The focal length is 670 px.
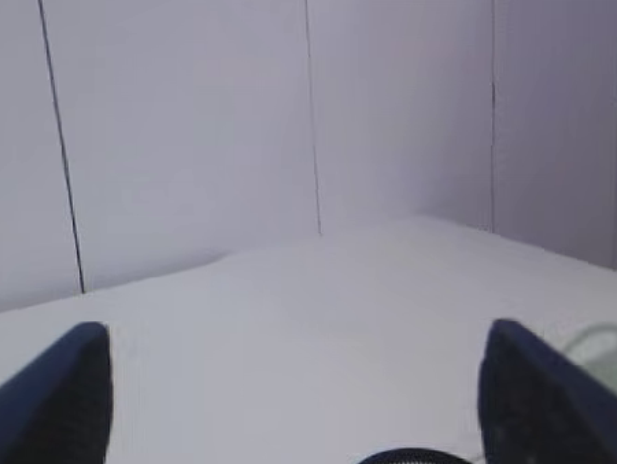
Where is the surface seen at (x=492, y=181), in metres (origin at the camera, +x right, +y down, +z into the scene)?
(0.320, -0.088, 1.185)

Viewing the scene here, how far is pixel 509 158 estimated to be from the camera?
1.189 metres

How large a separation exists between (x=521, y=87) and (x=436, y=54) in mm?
194

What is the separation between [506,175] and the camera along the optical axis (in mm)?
1195

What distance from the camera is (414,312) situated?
30.82 inches

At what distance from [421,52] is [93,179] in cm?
53.4

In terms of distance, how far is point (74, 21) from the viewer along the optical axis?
2.580 ft

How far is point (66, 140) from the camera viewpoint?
0.818m

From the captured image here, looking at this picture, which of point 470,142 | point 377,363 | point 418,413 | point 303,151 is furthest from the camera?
point 470,142

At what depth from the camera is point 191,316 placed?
79.3cm

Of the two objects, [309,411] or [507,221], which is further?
[507,221]

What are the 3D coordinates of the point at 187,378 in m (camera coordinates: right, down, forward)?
(-0.118, 0.141, 0.663)

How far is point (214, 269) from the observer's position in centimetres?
93.3

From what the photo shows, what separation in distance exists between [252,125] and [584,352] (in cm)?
55.3

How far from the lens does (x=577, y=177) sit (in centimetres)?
127.9

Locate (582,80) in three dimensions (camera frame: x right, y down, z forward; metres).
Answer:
(0.487, -0.271, 1.218)

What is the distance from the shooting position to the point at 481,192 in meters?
1.180

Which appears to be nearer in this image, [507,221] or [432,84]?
[432,84]

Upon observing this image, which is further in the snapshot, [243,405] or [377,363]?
[377,363]

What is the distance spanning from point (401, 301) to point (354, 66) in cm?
37.6

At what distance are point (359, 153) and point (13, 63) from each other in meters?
0.507

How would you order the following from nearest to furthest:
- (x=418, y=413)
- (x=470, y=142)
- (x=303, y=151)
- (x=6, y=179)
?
(x=418, y=413) → (x=6, y=179) → (x=303, y=151) → (x=470, y=142)

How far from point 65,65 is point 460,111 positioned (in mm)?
627
